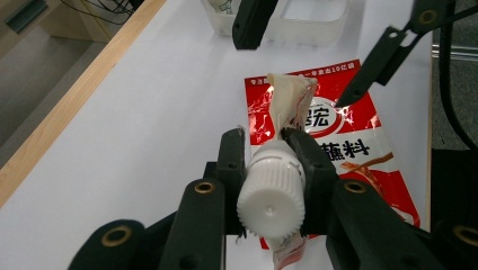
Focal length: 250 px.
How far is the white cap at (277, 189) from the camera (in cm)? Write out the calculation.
Actual span: about 1.9 cm
Edge pixels: (241, 189), (302, 189)
Span in the image = 302 - 241 = 61 px
Distance from the camera = focal length * actual span / span in the image = 250 * 1.9 / 61 = 7.8 cm
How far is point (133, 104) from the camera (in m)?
0.39
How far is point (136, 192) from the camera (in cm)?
30.9
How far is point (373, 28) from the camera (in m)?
0.37
